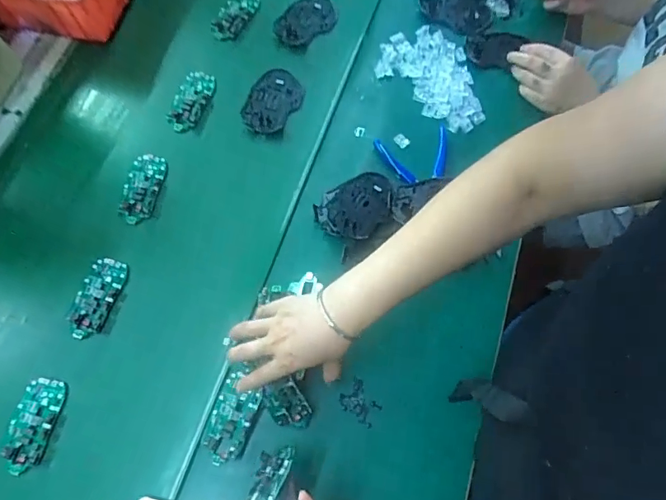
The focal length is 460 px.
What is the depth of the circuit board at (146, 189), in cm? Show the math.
Opposite edges: (155, 155), (129, 224)
True span ≈ 9.8 cm
Apparent span = sqrt((155 - 129)^2 + (224 - 155)^2) = 74 px
Depth = focal length * true span / apparent span = 460 * 9.8 / 74 = 60.9 cm
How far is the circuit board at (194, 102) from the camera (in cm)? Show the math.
Opposite edges: (204, 72), (179, 133)
True span ≈ 9.4 cm
Apparent span = sqrt((204 - 179)^2 + (133 - 72)^2) = 66 px
Depth = focal length * true span / apparent span = 460 * 9.4 / 66 = 65.5 cm
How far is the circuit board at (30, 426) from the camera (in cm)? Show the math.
Opposite edges: (51, 378), (12, 475)
True span ≈ 11.6 cm
Apparent span = sqrt((51 - 12)^2 + (475 - 378)^2) = 105 px
Depth = focal length * true span / apparent span = 460 * 11.6 / 105 = 50.8 cm
